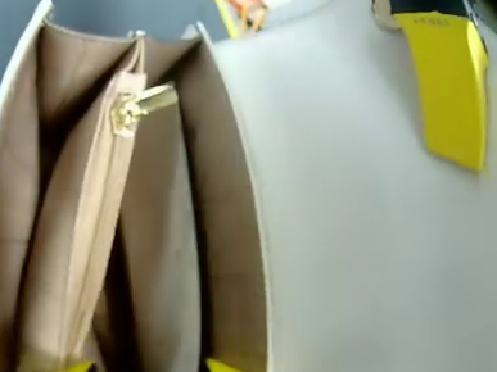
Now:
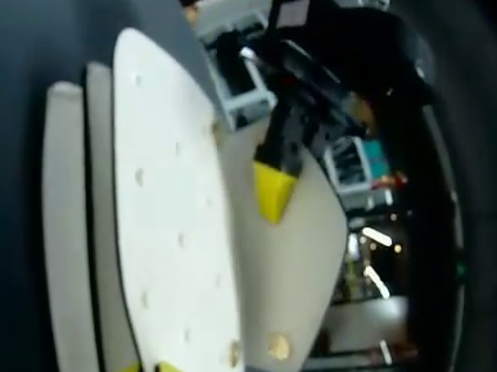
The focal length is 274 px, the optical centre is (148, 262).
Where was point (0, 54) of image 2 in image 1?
out of view
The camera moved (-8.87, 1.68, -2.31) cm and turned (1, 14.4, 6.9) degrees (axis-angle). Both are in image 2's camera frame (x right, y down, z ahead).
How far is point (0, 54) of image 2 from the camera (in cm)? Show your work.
Match in image 1: out of view, so can't triangulate
Depth ≈ 11.0 cm
